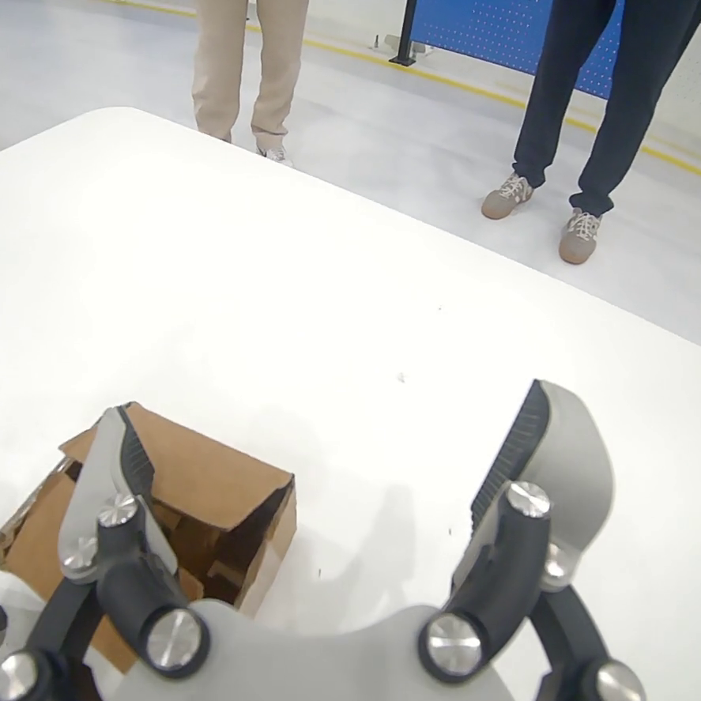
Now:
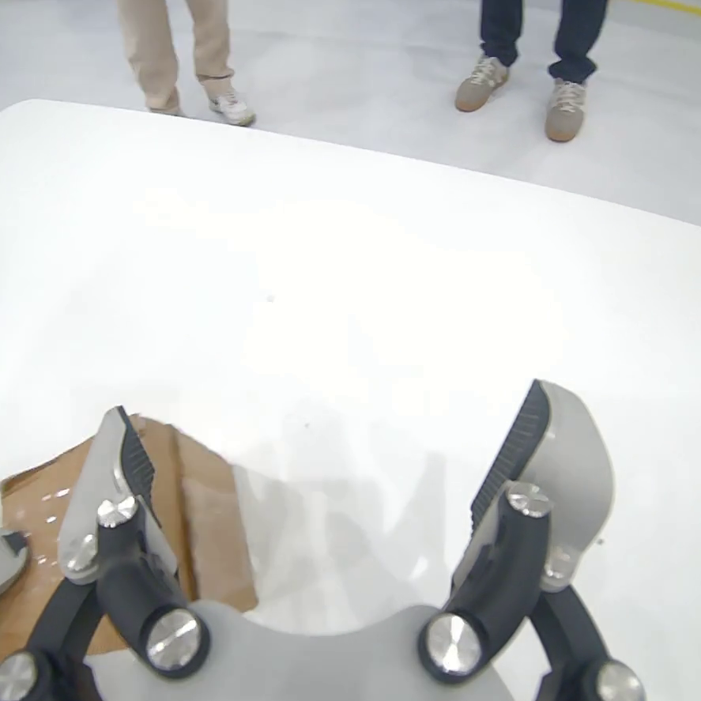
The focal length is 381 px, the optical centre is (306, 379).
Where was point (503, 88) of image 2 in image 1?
[525, 206]
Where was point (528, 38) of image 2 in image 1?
[555, 168]
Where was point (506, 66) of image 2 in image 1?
[532, 187]
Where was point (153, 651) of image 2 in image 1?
on the gripper
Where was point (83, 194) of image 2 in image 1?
[189, 218]
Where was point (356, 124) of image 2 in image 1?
[391, 206]
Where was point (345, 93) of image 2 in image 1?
[384, 177]
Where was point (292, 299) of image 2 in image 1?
[425, 383]
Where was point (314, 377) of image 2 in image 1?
[454, 475]
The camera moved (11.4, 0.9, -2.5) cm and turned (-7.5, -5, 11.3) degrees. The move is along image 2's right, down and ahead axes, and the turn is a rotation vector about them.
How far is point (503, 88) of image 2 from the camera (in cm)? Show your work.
Match in image 1: (525, 206)
Lens distortion: too large to triangulate
Depth: about 136.9 cm
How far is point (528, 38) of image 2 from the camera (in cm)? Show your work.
Match in image 1: (555, 168)
Lens distortion: too large to triangulate
Depth: about 151.9 cm
